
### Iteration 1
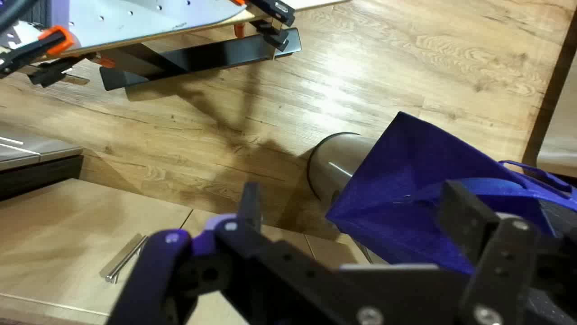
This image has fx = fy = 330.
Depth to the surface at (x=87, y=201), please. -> 38.3 in
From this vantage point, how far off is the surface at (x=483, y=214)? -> 5.0 in
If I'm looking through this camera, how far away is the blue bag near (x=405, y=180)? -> 19.5 in
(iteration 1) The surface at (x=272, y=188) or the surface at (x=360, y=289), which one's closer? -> the surface at (x=360, y=289)

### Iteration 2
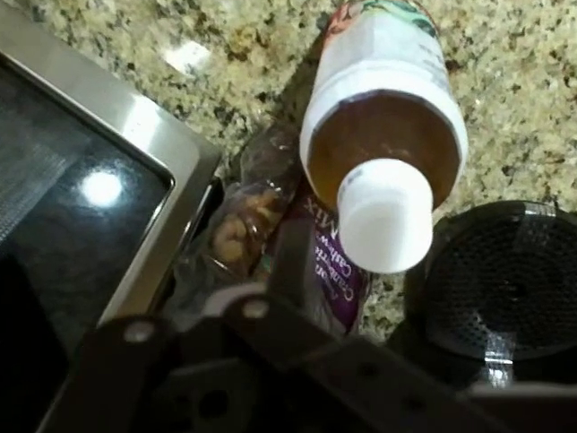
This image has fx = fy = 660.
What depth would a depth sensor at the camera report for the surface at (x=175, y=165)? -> 13.9 in
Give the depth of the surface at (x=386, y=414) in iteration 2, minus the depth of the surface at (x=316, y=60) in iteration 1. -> -46.7 in

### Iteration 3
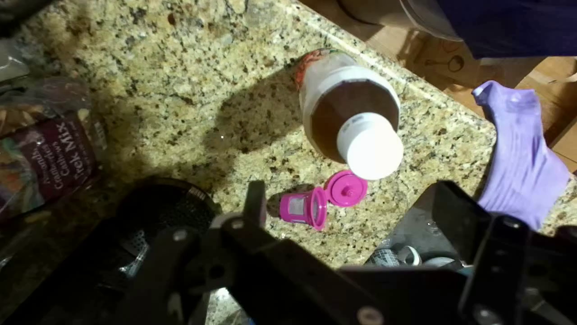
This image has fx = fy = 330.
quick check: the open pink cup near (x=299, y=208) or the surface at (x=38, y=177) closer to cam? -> the surface at (x=38, y=177)
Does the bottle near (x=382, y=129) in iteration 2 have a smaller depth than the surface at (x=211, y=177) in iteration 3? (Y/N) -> Y
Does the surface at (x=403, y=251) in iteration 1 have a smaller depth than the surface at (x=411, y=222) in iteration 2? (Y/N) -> N
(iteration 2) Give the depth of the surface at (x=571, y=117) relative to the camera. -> 15.3 in
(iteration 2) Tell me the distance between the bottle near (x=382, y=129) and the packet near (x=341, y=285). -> 6.1 in
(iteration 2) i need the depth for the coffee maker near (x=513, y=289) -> 16.5 in
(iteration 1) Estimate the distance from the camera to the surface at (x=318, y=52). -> 49.8 in
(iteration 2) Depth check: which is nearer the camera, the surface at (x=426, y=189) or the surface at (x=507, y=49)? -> the surface at (x=426, y=189)
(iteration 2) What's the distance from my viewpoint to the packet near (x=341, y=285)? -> 14.4 in
